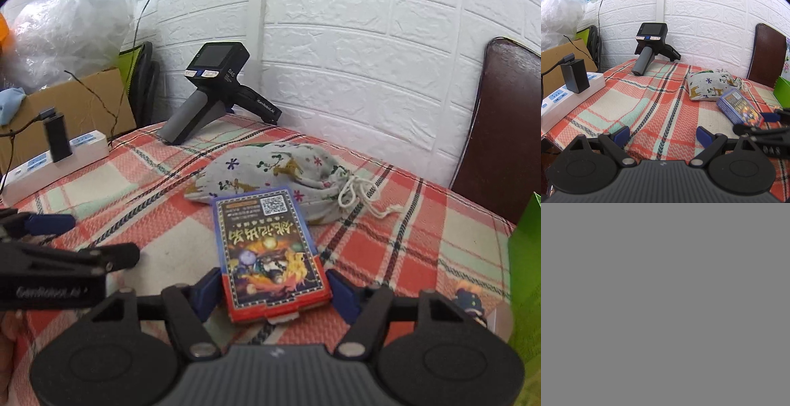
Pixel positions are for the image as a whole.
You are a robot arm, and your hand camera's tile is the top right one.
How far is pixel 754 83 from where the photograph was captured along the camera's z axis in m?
0.324

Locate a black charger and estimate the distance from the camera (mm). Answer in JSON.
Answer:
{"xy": [576, 76], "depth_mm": 143}

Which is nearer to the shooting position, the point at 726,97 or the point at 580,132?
the point at 580,132

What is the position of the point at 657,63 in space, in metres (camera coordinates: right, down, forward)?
(-0.016, -0.120, 0.368)

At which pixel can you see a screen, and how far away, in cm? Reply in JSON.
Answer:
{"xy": [651, 29], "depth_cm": 28.9}

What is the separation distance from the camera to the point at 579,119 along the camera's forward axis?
146 mm

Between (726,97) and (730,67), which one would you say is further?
(730,67)

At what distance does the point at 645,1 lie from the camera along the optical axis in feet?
1.062

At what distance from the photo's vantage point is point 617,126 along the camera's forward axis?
0.146 m

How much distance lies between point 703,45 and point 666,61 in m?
0.151

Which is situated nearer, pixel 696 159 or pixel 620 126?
pixel 696 159

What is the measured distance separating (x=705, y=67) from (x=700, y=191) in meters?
0.431

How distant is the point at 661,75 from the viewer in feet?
0.940

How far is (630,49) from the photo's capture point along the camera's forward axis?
17.90 inches

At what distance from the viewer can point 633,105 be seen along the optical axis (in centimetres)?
19.4

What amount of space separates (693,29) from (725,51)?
142 mm

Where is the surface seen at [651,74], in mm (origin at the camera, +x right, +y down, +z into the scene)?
(-27, -68, 299)

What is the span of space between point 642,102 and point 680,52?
0.298m

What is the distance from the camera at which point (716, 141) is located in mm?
80
